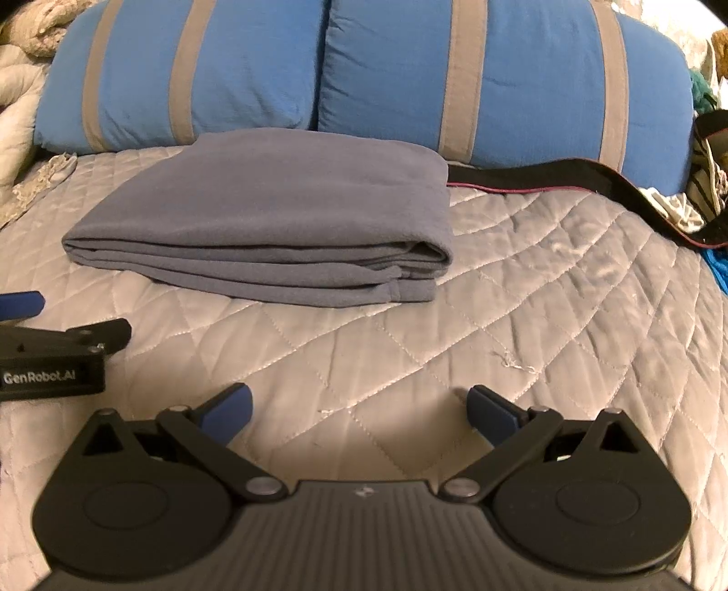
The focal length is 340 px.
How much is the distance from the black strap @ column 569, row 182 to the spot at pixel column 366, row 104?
Approx. 26.7 cm.
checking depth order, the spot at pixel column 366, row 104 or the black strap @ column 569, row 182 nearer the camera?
The black strap @ column 569, row 182.
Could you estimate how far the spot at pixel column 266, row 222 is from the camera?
Approx. 17.8 cm.
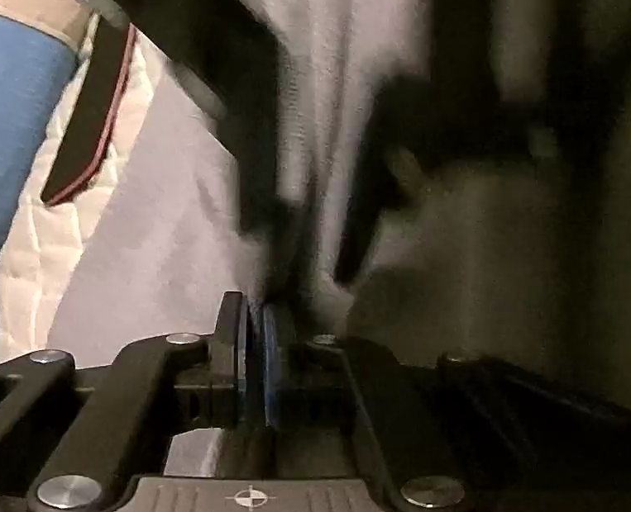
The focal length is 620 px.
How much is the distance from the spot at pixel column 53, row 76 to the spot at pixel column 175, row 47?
Approx. 36.5 cm.
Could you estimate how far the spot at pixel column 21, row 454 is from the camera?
Approx. 7.2 cm.
